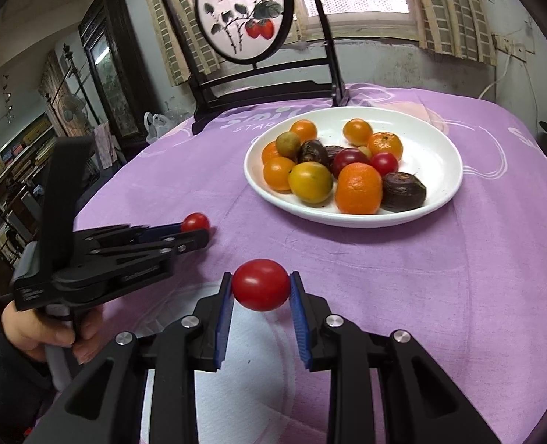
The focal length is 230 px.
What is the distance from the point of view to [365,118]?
0.977 ft

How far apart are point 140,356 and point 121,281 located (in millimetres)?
70

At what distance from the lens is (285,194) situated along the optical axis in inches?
9.00

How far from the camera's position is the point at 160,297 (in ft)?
0.609

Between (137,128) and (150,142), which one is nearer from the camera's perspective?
(150,142)

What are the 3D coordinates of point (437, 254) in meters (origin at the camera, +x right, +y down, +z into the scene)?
(0.134, 0.026, 0.147)

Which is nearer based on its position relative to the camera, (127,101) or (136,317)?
(136,317)

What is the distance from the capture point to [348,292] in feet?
0.496

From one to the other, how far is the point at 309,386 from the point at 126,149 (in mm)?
2047

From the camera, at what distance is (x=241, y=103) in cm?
47.6

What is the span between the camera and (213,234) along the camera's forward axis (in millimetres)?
227

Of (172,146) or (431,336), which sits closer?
(431,336)

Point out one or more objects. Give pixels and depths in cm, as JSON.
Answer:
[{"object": "purple tablecloth", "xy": [450, 294], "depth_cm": 12.1}, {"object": "white plate", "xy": [439, 158], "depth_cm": 20.4}, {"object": "small red tomato", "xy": [384, 163], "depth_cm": 19.8}, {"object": "cloth", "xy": [251, 327], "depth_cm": 15.0}, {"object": "greenish fruit", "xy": [287, 144], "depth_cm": 21.7}, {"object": "yellow-orange fruit", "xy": [310, 182], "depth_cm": 19.1}]

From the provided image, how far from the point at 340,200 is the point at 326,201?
0.039 meters

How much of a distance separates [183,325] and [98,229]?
152mm

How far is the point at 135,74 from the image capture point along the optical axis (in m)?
1.051

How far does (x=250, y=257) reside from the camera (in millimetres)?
196

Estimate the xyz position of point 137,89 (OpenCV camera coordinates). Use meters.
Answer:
(-0.899, -0.893, 1.124)
